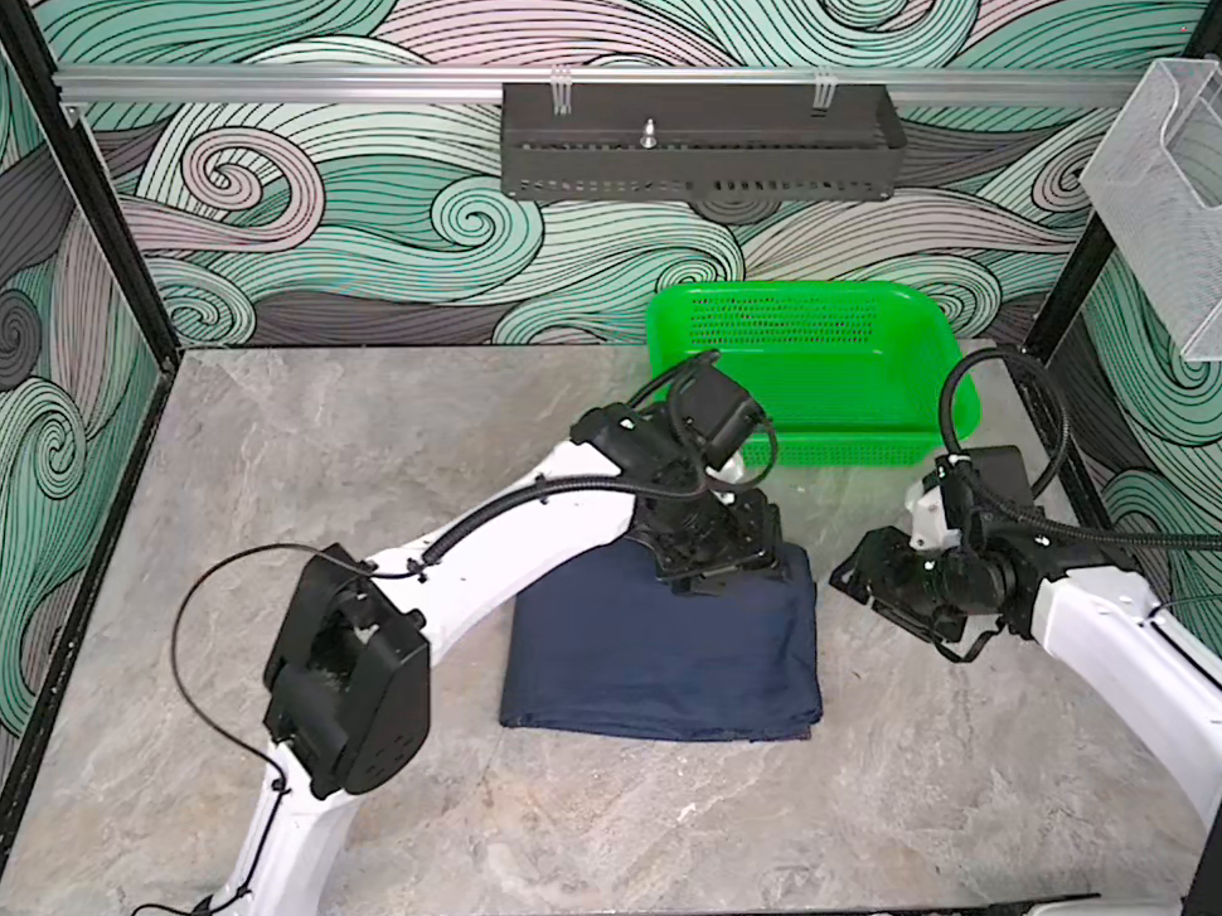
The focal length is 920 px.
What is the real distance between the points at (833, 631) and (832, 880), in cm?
24.9
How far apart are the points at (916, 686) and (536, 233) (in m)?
0.685
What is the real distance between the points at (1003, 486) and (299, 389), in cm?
86.4
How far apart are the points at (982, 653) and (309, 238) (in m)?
0.896
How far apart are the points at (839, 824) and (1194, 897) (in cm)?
41.1
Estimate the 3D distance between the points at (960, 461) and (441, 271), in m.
0.723
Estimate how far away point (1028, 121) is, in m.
1.045
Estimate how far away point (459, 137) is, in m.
1.052
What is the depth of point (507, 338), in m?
1.284
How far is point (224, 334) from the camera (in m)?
1.281
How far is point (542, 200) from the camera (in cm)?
113.2
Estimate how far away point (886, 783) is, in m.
0.870
